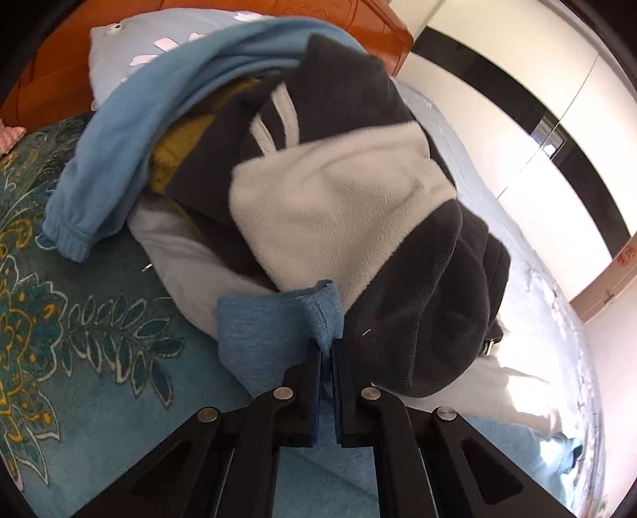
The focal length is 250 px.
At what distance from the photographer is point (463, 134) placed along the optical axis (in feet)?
3.773

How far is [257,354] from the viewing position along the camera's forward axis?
0.109 m

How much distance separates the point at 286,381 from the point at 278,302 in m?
0.035

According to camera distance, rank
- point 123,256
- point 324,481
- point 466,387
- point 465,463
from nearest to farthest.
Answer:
1. point 465,463
2. point 324,481
3. point 123,256
4. point 466,387

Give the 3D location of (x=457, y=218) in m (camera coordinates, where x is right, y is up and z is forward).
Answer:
(0.072, 0.033, 0.114)

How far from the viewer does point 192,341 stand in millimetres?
129

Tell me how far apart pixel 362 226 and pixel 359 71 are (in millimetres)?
112

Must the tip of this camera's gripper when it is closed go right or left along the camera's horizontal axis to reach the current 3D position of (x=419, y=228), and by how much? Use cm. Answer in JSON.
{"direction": "right", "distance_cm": 4.8}

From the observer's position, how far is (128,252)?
5.43 inches

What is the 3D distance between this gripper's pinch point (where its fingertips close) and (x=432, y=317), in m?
0.071

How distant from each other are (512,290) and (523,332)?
0.109 metres

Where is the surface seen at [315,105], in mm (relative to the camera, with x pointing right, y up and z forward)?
(-4, 100, 114)

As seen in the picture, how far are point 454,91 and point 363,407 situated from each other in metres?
1.760

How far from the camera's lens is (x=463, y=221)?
19.9 centimetres

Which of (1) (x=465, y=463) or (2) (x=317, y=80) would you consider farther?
(2) (x=317, y=80)

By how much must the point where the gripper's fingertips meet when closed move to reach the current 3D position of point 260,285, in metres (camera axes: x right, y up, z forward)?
(-0.034, 0.032, 0.001)

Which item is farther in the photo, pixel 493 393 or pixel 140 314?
pixel 493 393

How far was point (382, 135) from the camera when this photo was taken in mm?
124

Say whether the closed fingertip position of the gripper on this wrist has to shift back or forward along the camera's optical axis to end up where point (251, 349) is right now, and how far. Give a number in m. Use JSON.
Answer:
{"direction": "back", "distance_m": 0.021}

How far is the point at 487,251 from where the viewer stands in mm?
207

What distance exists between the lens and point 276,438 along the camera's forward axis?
0.193 feet

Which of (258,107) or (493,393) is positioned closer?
(258,107)

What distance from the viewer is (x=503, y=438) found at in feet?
0.493

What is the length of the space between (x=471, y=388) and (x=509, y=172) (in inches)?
62.77

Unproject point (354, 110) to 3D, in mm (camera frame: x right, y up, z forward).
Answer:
(20, 103, 122)

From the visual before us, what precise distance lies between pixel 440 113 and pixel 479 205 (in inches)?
25.41

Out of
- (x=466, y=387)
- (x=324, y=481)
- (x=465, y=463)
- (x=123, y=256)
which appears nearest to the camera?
(x=465, y=463)
